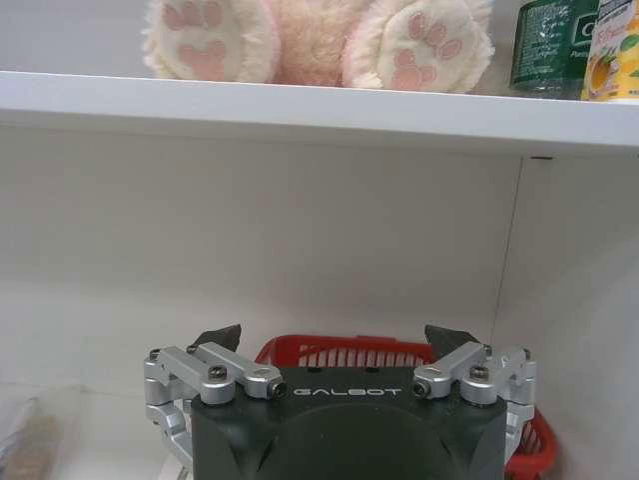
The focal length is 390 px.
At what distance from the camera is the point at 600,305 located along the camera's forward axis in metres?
0.264

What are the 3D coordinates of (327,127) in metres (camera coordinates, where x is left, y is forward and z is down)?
(-0.006, 0.185, -0.055)

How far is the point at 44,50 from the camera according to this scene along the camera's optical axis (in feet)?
1.359

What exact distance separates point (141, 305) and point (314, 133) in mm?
351

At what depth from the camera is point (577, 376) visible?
283 mm

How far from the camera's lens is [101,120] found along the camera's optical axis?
0.734 ft

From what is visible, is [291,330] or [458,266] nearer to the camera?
[458,266]

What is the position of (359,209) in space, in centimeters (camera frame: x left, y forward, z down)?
(-4.8, 42.4, -3.6)

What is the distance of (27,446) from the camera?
38.7 centimetres

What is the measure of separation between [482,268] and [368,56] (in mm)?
304

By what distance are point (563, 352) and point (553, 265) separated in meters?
0.071

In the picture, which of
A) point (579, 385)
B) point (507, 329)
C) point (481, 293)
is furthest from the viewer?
point (481, 293)

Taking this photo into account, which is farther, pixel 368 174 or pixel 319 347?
pixel 319 347

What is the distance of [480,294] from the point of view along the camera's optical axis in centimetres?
43.5

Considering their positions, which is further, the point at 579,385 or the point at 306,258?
the point at 306,258

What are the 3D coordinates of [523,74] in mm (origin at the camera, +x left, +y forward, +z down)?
(-152, 284, -124)

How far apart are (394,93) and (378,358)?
0.338 metres

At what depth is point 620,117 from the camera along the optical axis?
0.169 metres

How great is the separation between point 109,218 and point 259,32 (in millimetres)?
335

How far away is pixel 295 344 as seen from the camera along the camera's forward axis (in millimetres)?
438

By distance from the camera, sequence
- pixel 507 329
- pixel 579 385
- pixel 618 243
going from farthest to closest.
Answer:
pixel 507 329 > pixel 579 385 > pixel 618 243

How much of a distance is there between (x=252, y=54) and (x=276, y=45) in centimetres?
2.5

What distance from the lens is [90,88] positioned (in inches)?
7.24
